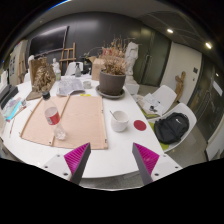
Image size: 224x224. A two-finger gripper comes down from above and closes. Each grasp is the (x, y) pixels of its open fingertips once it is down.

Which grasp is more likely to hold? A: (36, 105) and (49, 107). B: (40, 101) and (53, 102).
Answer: B

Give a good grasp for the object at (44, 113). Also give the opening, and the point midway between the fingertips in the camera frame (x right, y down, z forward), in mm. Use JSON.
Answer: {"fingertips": [[41, 103], [53, 100]], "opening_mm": 49, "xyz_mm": [-222, -33, 233]}

